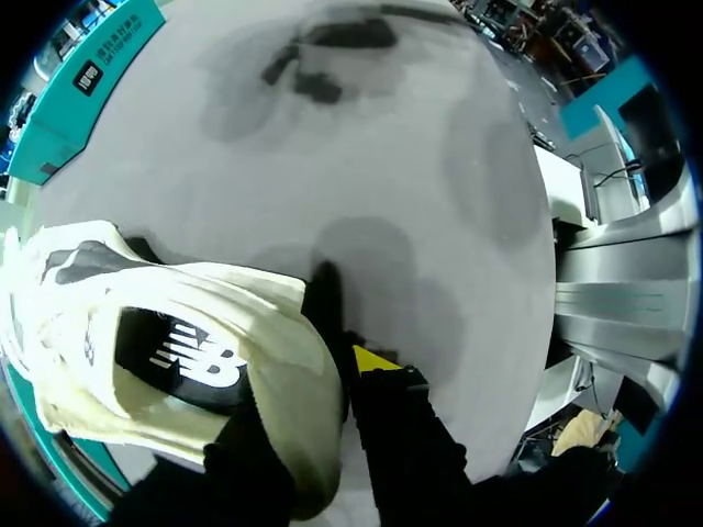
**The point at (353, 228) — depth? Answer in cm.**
around 15.8 centimetres

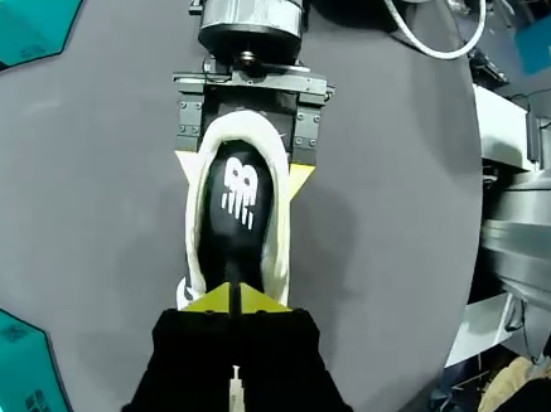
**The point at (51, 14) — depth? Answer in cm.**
around 17.6 centimetres

